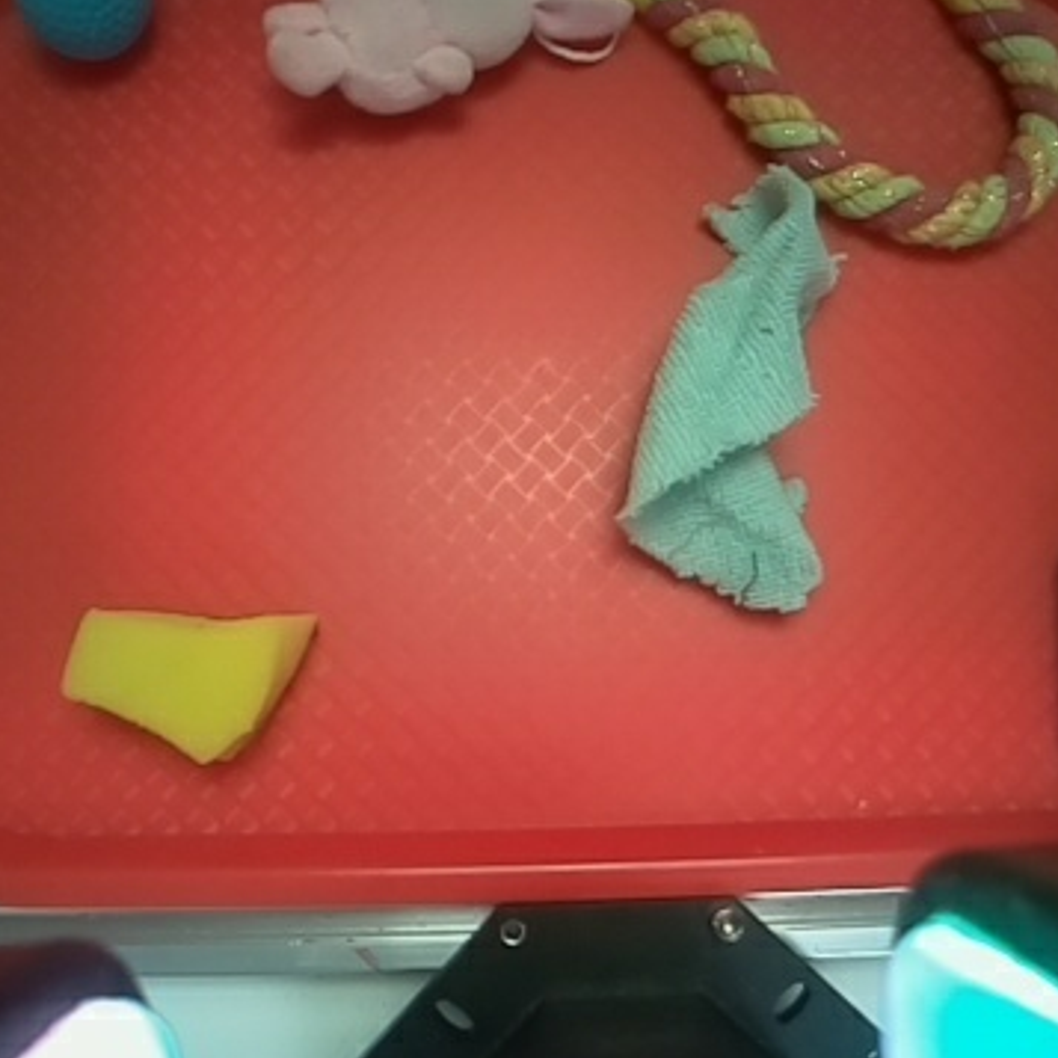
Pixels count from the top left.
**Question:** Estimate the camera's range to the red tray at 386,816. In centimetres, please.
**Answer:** It's roughly 27.4 centimetres from the lens.

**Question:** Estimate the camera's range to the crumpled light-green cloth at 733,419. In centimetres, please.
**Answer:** It's roughly 23.8 centimetres from the lens.

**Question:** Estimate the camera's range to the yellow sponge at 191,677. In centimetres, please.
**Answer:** It's roughly 25.6 centimetres from the lens.

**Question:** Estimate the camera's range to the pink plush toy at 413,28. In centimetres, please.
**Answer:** It's roughly 25.7 centimetres from the lens.

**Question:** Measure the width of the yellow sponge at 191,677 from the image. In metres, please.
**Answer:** Maybe 0.037 metres.

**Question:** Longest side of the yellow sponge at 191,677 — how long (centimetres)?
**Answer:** Approximately 5.9 centimetres.

